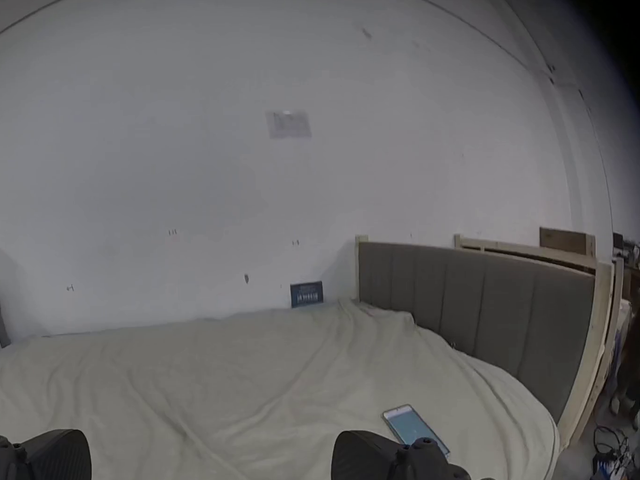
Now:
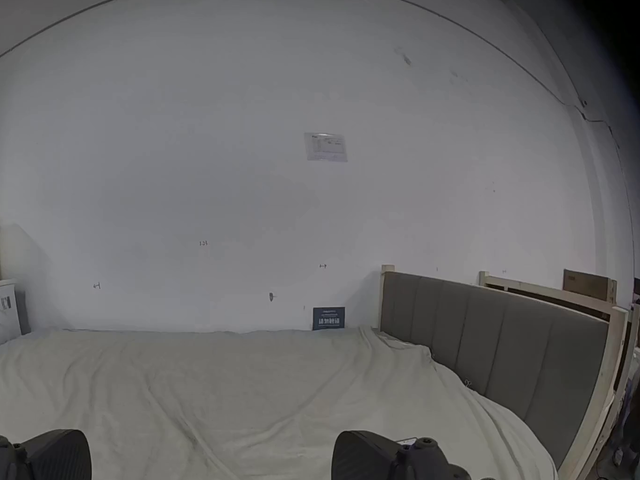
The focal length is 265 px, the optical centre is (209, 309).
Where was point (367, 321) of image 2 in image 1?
[345, 293]
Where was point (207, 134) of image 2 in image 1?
[166, 122]
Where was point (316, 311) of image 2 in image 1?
[294, 288]
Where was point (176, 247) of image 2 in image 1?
[146, 239]
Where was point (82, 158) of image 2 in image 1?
[42, 160]
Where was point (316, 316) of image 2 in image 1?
[294, 293]
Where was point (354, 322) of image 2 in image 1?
[332, 295]
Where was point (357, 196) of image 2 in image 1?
[324, 170]
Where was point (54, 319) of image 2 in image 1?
[32, 328]
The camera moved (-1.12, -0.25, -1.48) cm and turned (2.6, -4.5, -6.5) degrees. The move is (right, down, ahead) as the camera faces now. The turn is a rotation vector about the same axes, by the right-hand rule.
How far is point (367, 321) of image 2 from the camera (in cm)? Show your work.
In image 1: (345, 293)
Lens distortion: too large to triangulate
Depth by eye ~ 126.6 cm
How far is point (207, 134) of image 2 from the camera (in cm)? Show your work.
In image 1: (166, 122)
Lens distortion: too large to triangulate
Depth by eye ~ 121.0 cm
